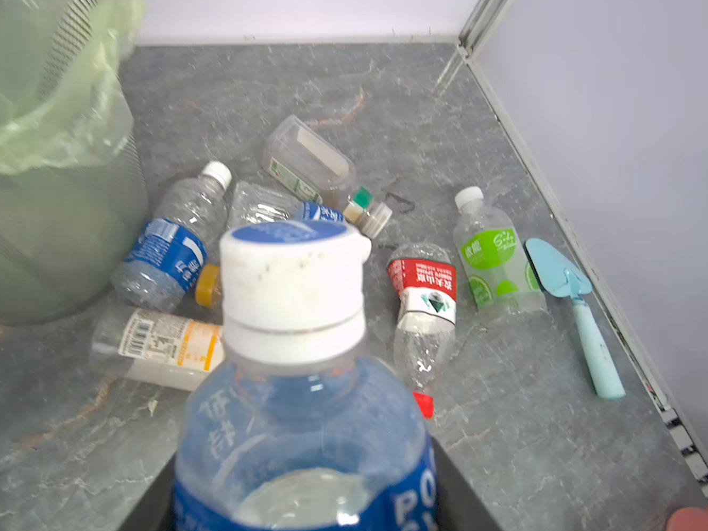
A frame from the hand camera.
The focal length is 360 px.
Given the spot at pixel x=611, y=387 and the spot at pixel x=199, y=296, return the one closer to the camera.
Pretty sure it's the spot at pixel x=199, y=296.
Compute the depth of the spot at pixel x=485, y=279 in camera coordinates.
I'd estimate 43.9cm.
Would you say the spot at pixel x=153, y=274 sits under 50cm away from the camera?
yes
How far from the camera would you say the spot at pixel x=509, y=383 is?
44.2cm from the camera.
